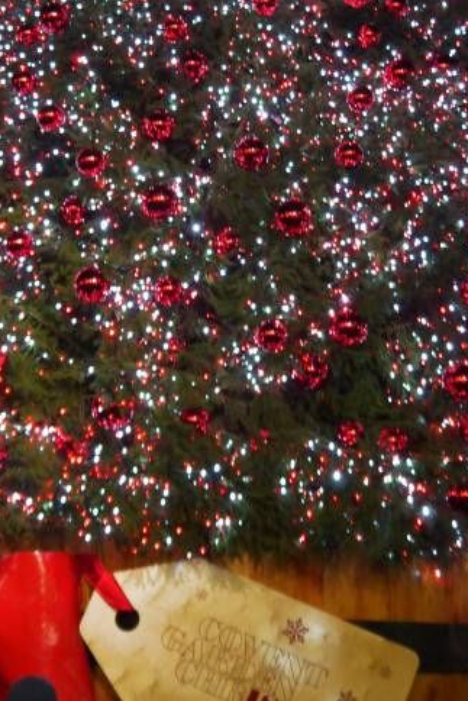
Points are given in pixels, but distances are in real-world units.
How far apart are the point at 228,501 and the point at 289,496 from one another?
0.31 meters

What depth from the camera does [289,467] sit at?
5.92m

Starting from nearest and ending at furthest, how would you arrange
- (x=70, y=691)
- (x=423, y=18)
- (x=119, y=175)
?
(x=70, y=691) < (x=119, y=175) < (x=423, y=18)

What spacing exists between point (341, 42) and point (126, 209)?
7.15 ft

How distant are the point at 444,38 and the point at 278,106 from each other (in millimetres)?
1954

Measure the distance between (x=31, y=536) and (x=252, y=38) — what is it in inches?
142

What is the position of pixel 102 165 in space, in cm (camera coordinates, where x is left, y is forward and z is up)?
(82, 686, 114)

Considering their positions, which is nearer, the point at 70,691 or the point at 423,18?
the point at 70,691

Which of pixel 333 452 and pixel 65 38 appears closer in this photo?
pixel 333 452

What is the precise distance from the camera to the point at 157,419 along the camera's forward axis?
19.8 feet

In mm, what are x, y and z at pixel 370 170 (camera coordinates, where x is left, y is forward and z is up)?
(-908, 7356, 1196)

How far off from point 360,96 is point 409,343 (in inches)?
72.7

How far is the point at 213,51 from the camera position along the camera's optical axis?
24.8 ft

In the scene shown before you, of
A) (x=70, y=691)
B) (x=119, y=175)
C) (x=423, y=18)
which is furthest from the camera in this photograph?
(x=423, y=18)

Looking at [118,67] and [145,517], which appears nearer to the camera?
[145,517]

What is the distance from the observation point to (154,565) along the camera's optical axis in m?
5.89

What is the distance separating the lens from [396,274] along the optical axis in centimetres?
699

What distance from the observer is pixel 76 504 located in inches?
234

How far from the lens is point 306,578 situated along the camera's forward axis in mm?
5913

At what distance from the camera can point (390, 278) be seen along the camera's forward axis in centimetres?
692

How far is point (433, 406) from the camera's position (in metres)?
6.60

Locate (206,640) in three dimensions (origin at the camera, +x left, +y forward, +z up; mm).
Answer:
(135, 5759, -1413)

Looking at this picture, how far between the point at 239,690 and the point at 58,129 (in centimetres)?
361
